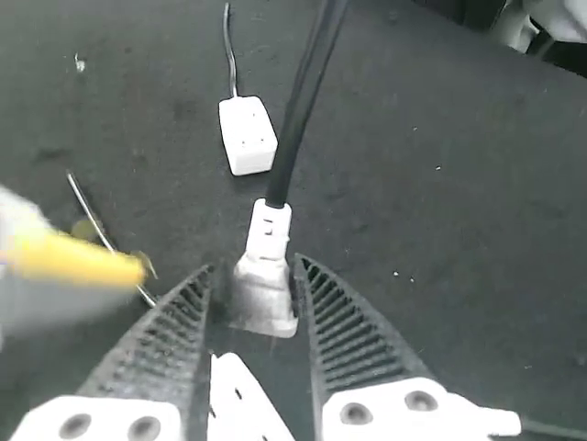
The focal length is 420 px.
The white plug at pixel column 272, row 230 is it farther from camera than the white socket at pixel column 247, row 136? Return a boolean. False
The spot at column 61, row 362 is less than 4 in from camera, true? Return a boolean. False
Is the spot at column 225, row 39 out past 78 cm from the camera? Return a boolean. False
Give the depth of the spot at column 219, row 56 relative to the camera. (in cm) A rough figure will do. Looks like 32 cm.
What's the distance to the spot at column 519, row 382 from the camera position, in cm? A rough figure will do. 19 cm.
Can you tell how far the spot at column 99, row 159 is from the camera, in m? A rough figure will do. 0.25 m from the camera.
